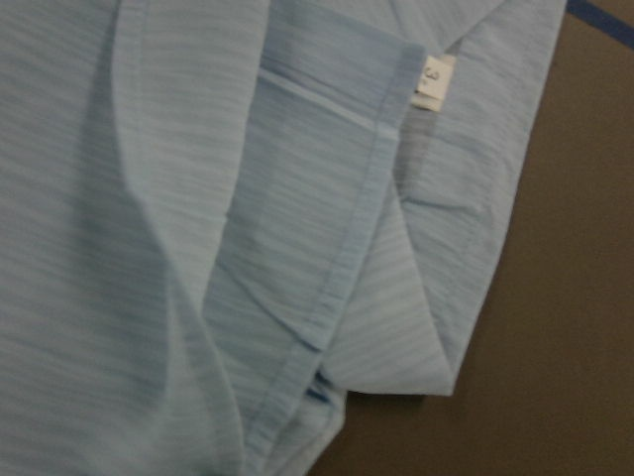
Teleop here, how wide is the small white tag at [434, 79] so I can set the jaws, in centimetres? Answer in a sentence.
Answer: To grasp the small white tag at [434, 79], the gripper must open about 1.1 centimeters.
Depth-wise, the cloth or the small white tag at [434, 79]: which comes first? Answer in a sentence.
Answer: Between the cloth and the small white tag at [434, 79], the one closer to the camera is the cloth.
